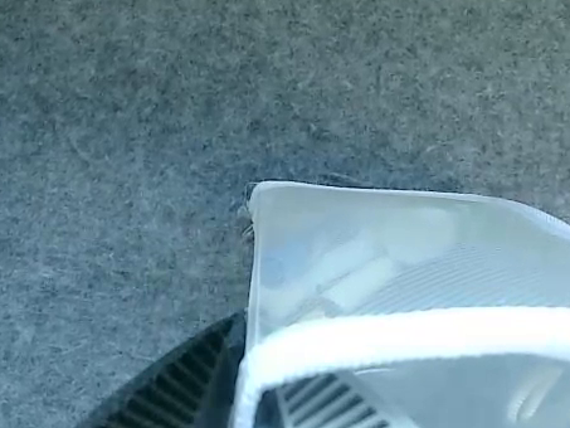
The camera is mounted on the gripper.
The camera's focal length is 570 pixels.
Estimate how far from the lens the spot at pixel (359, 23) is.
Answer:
31.5 cm.
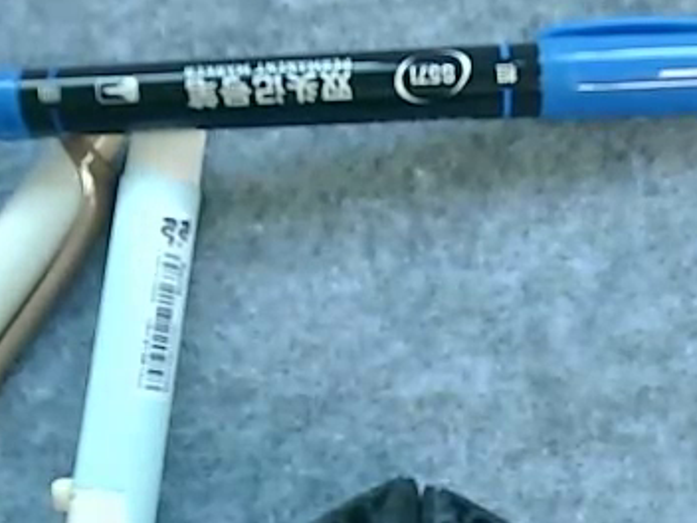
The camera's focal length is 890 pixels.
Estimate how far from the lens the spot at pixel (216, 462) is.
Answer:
14.4 cm.
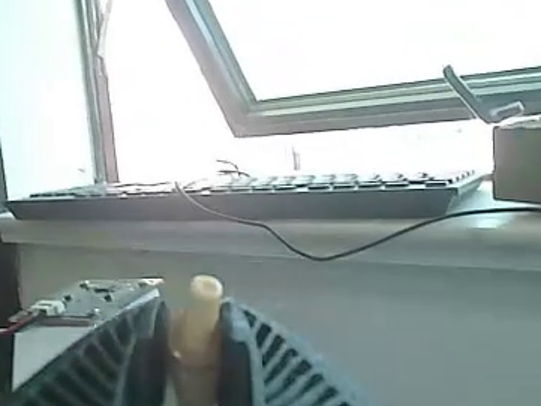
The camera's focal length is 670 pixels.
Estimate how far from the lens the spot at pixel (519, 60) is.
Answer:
86.3 cm.
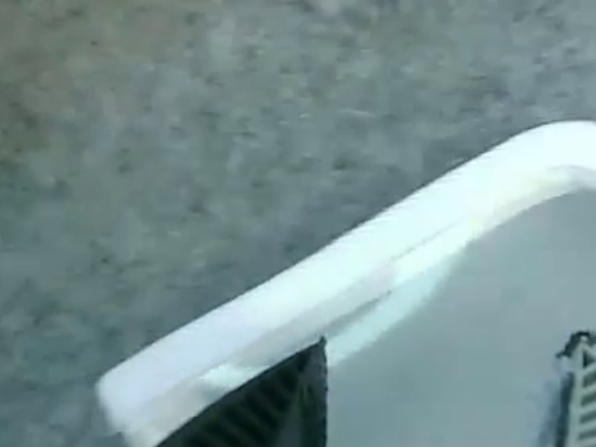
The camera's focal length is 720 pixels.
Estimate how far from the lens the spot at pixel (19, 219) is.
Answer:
33.6 cm.
